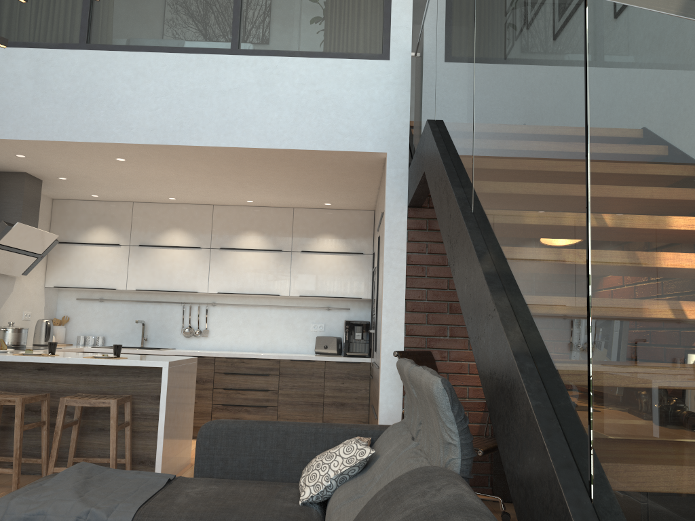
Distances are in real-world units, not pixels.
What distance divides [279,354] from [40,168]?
109 inches

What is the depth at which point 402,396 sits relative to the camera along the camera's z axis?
4.15 m

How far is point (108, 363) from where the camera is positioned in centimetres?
418

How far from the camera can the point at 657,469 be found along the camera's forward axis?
2.70ft

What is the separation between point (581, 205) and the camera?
3.71 ft

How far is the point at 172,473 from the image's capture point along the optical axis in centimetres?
436

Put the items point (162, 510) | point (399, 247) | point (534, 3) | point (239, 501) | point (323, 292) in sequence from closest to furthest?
point (534, 3) < point (162, 510) < point (239, 501) < point (399, 247) < point (323, 292)

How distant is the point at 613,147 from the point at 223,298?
595cm

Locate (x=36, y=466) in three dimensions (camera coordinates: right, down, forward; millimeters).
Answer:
(-2226, 1476, 4314)

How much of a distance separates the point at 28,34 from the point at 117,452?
3.13 m

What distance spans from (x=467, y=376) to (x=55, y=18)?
4023mm

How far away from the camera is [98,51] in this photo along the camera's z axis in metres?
4.45

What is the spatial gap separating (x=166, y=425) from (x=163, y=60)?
8.66 ft

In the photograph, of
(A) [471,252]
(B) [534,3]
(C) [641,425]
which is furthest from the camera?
(A) [471,252]

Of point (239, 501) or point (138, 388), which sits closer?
point (239, 501)

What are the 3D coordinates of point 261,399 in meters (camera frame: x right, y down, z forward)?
(-0.85, 1.37, 5.93)

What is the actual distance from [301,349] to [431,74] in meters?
3.79

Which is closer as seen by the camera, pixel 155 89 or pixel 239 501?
pixel 239 501

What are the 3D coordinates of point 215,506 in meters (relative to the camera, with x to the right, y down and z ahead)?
(-0.51, 0.95, 2.32)

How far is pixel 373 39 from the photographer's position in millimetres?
4507

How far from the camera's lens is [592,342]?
1.06m

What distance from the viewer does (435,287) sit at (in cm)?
424

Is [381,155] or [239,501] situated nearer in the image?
[239,501]
